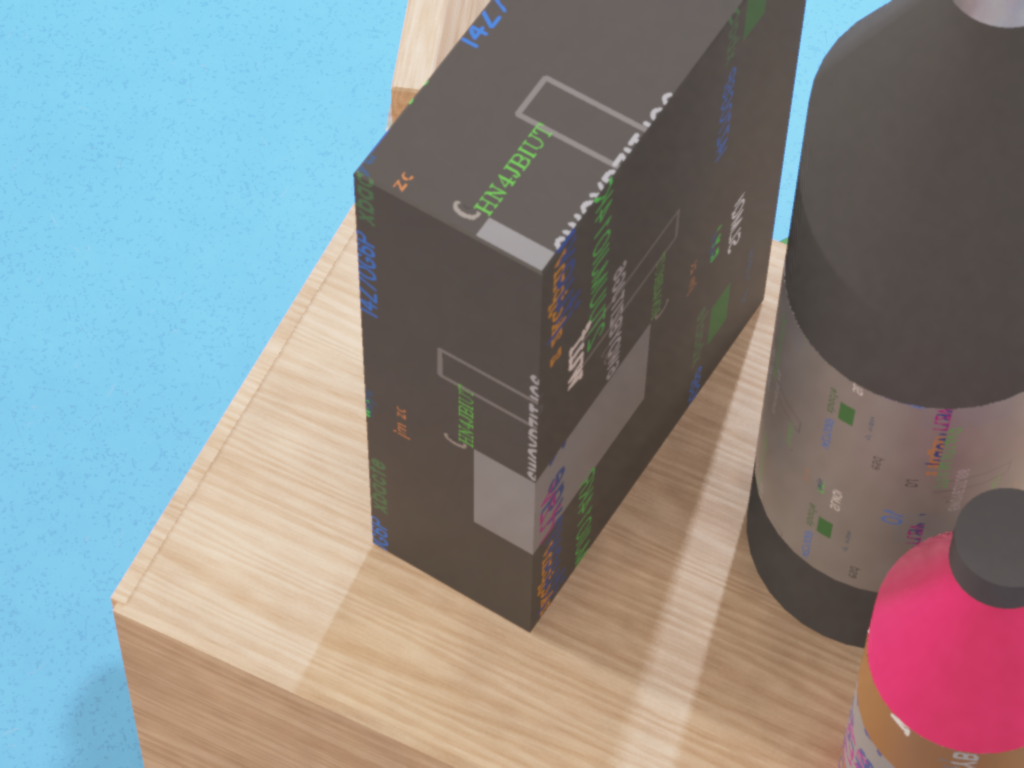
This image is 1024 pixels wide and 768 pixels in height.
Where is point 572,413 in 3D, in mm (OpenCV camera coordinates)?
(18, 9, 997)

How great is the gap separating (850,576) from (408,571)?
147 mm

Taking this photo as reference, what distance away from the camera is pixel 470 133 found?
3.022ft

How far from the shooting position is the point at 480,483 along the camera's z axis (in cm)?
102.0

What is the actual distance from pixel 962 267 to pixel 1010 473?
0.425ft

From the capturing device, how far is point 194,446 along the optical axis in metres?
1.65

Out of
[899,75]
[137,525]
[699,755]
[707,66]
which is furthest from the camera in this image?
[137,525]

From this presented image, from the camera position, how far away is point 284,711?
3.576 ft

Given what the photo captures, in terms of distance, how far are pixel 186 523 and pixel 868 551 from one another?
0.23m

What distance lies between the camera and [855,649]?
1.08 meters

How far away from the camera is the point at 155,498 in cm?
163.7

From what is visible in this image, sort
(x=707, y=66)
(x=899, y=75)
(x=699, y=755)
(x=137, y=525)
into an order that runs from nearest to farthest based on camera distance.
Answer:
1. (x=899, y=75)
2. (x=707, y=66)
3. (x=699, y=755)
4. (x=137, y=525)

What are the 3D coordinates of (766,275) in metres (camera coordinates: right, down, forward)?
(0.085, -0.036, 1.135)

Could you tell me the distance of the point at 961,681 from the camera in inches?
36.58

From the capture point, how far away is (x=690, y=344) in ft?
3.56

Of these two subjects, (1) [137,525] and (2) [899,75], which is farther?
(1) [137,525]

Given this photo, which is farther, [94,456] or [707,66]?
[94,456]

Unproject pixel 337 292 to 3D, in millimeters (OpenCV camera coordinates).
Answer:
(-59, -31, 1150)

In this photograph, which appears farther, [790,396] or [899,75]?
[790,396]

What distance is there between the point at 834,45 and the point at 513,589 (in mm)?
233

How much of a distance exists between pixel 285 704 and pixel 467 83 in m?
0.25

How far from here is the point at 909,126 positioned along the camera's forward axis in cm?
87.1

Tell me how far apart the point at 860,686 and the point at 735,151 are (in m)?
0.17
